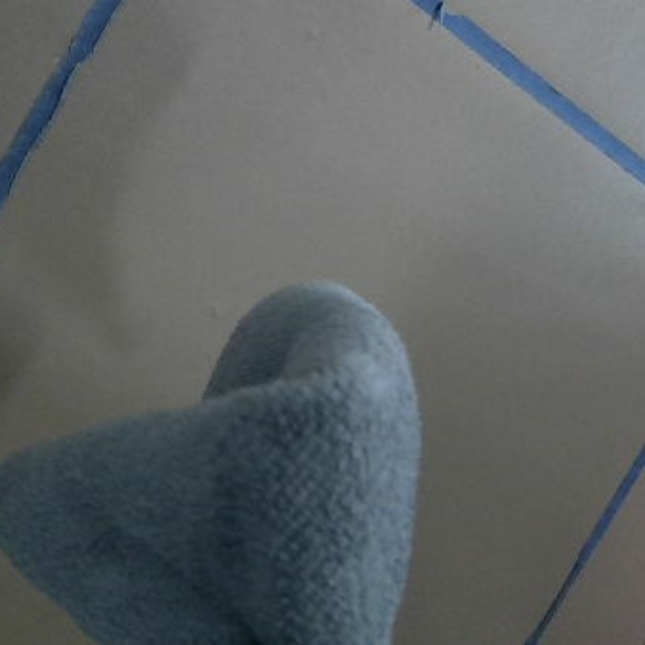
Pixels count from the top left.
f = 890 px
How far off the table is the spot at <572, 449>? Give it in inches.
0.0
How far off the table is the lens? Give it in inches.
13.4
